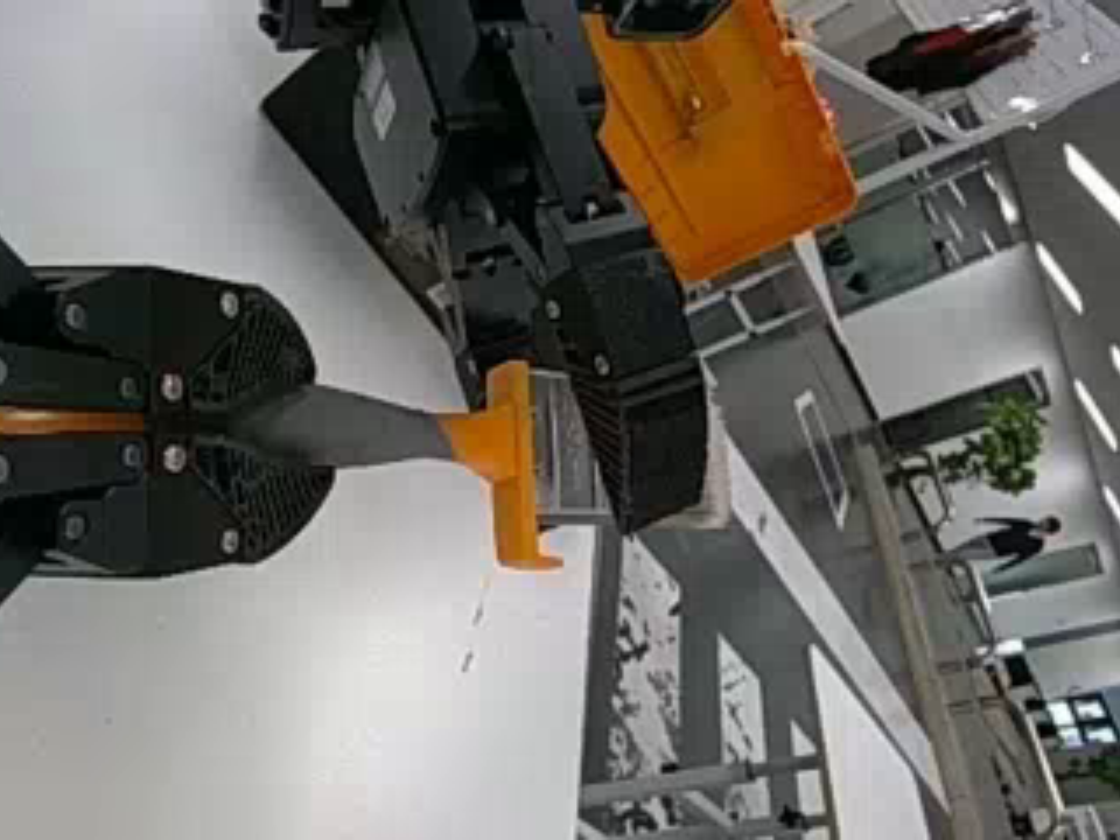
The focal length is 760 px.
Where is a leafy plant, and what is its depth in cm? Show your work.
Location: (995, 460)
Endpoints: (985, 481), (1002, 399)
Size in pixels = sqrt((1002 - 985)^2 + (481 - 399)^2) = 84 px
True size: about 75.3 cm
Distance = focal length * true size / size in pixels = 760 * 75.3 / 84 = 681.3 cm
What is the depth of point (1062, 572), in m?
7.103
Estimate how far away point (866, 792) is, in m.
1.197
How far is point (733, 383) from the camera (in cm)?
462.8
